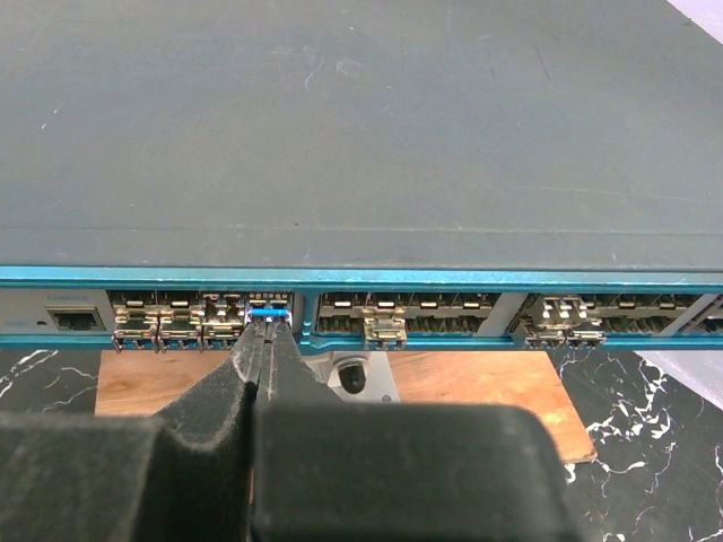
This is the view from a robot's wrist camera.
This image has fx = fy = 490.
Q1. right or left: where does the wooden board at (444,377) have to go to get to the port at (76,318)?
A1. Left

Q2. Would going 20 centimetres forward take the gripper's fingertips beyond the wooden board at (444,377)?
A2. Yes

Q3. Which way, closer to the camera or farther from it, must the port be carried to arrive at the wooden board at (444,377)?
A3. Farther

